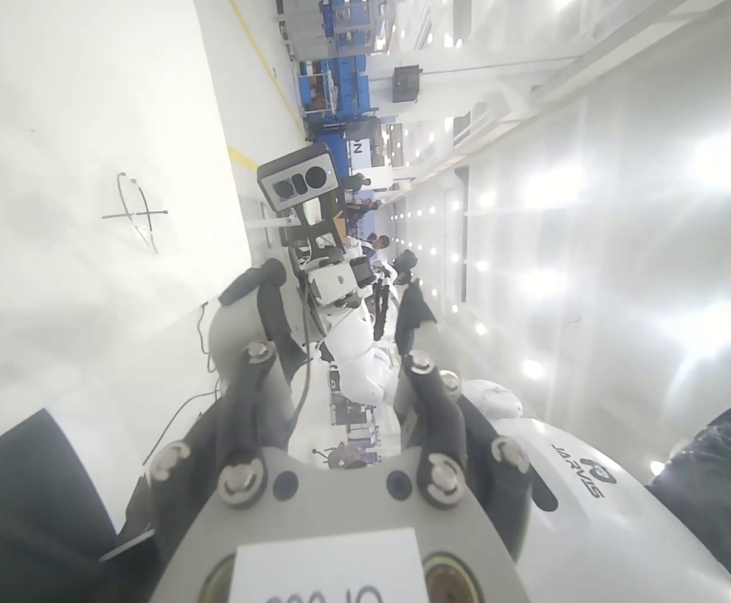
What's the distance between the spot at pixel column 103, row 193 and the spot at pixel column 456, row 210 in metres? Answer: Looks like 6.89 meters.
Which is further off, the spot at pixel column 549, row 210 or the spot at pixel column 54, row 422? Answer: The spot at pixel column 549, row 210, by depth.
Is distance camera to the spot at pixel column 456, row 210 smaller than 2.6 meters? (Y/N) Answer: N
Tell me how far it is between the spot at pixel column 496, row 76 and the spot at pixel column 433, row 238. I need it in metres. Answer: They're about 3.33 meters apart.
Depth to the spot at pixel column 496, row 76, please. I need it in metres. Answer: Maybe 4.26 meters.
